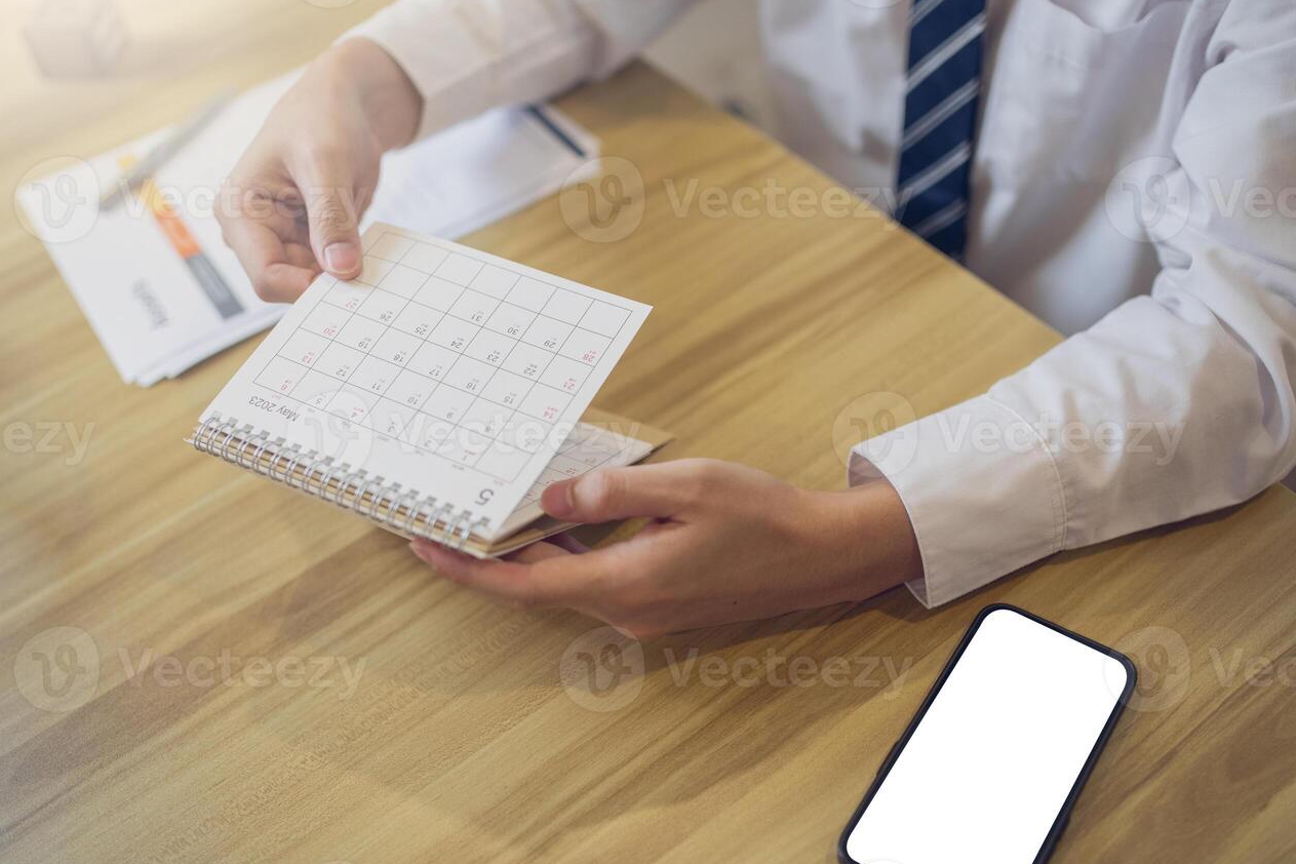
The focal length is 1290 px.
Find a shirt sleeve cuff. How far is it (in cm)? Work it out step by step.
Location: (969, 494)
Edge pixels: (901, 427), (1037, 560)
Apparent size = √((1037 − 901)² + (560 − 427)²) = 190 px
True size ≈ 7.6 cm
Distance from the camera = focal length × true size ÷ apparent size = 1290 × 7.6 ÷ 190 = 51.6 cm
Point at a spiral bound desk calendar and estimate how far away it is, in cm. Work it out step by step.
Location: (434, 391)
Edge pixels: (203, 414), (605, 378)
Apparent size = √((605 − 203)² + (414 − 378)²) = 404 px
True size ≈ 15.3 cm
Distance from the camera = focal length × true size ÷ apparent size = 1290 × 15.3 ÷ 404 = 48.9 cm
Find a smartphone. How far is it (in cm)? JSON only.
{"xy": [987, 773], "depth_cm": 46.4}
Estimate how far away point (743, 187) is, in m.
0.651
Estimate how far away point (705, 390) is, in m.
0.580
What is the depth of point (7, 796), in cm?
49.2
